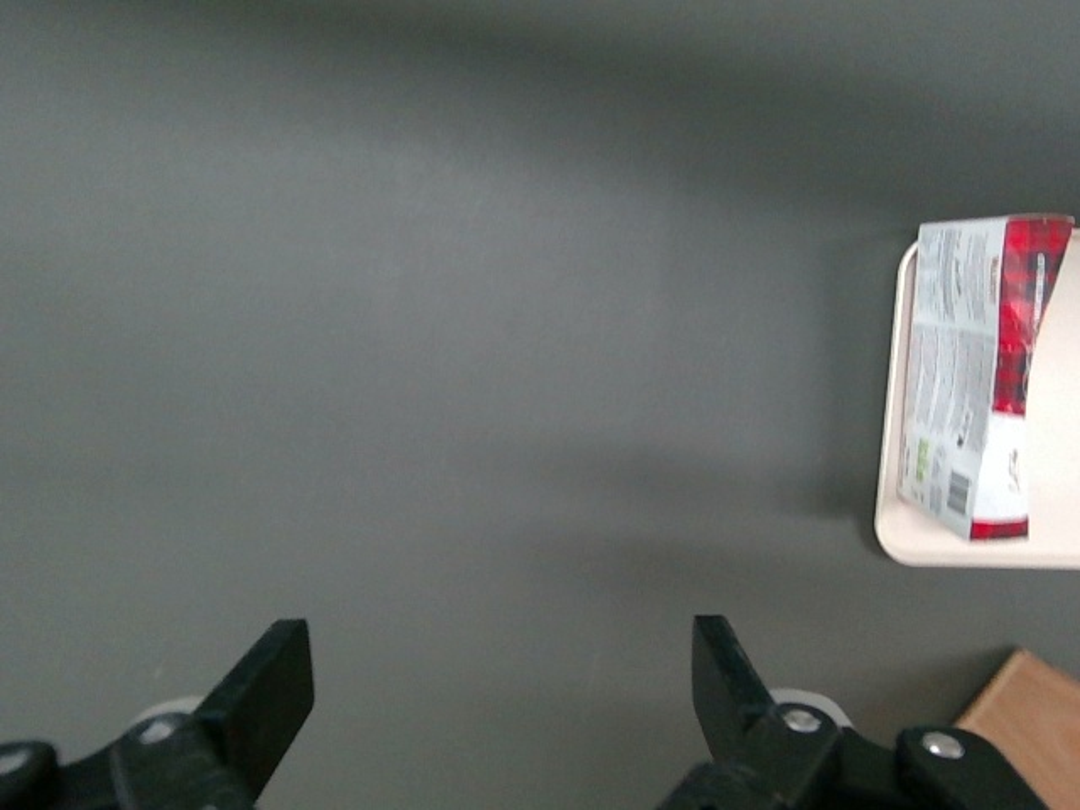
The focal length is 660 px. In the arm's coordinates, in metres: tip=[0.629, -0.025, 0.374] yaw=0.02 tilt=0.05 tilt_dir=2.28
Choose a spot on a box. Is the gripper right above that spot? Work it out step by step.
Box: at (974, 380)
Where the gripper would land: (541, 419)
Error right in the picture ≈ 0.295 m
Error up in the picture ≈ 0.034 m
Picture right, in the arm's axes = (cos(yaw), sin(yaw)) = (cos(0.02), sin(0.02)) = (1.000, 0.020)
Picture up, in the arm's axes = (-sin(yaw), cos(yaw)) = (-0.020, 1.000)
Move = error right × picture right + error up × picture up = 0.295 × (1.000, 0.020) + 0.034 × (-0.020, 1.000) = (0.294, 0.040) m
New position = tip + move = (0.629, -0.025) + (0.294, 0.040) = (0.923, 0.015) m
Length of the move = √(0.294² + 0.040²) = 0.297 m
Lined up (within 0.02 m)? 0.297 ≥ 0.02, so no
